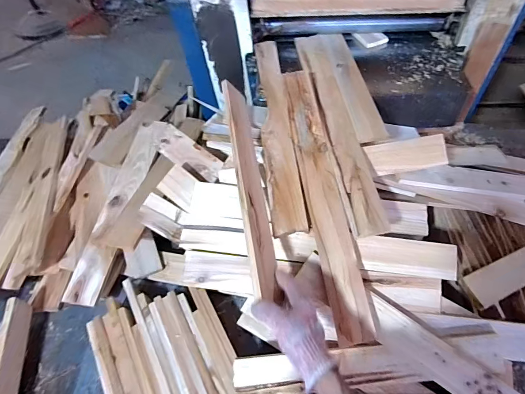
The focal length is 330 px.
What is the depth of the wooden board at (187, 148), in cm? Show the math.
Edges: (151, 126), (218, 175)
Physical span ≈ 19.5 cm
Span in the image = sqrt((218 - 151)^2 + (175 - 126)^2) = 83 px
Distance from the camera = focal length * physical span / span in the image = 330 * 19.5 / 83 = 77.5 cm
